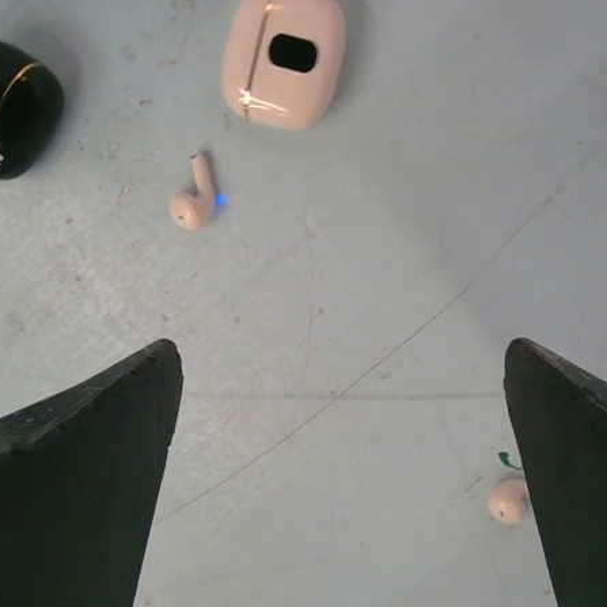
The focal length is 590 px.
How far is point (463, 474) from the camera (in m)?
0.253
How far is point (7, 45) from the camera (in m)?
0.236
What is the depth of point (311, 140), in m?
0.243
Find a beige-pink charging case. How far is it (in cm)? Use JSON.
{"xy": [285, 53], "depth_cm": 21.8}
